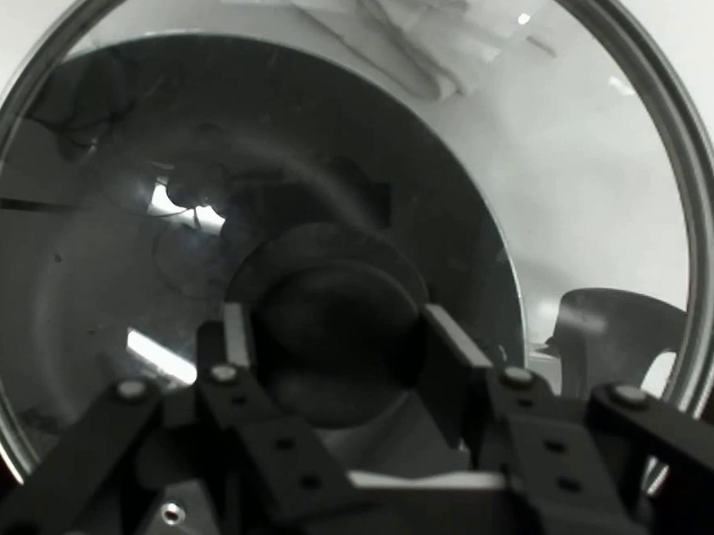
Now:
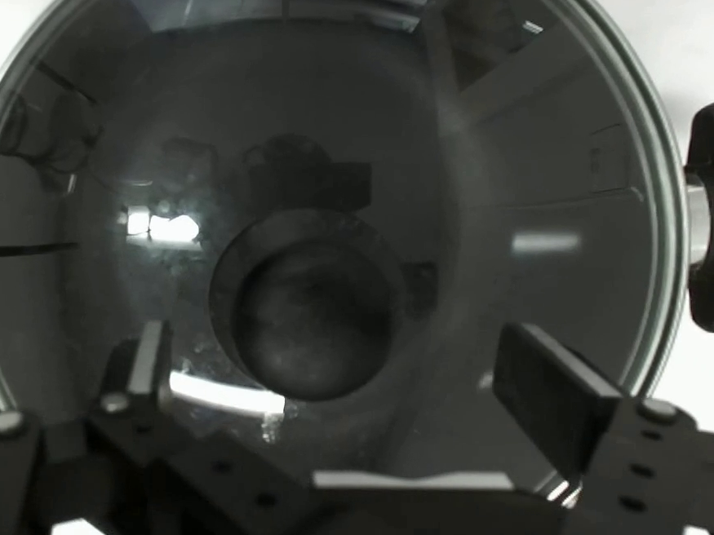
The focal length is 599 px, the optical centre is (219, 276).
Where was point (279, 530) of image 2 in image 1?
on the gripper
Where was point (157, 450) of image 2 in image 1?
on the gripper
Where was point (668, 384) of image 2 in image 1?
out of view
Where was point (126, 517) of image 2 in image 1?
on the gripper
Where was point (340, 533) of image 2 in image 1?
on the gripper
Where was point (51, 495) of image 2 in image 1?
on the gripper
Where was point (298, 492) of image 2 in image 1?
on the gripper
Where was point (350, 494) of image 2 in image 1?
on the gripper
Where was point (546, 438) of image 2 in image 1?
on the gripper
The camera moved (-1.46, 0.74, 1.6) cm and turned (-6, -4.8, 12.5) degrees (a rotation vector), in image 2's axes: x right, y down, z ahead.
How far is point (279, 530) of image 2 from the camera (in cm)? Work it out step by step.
In image 1: it moves with the camera, so can't triangulate
Estimated depth ≈ 8.0 cm
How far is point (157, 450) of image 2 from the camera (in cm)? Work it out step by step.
In image 1: it moves with the camera, so can't triangulate
Estimated depth ≈ 10.1 cm
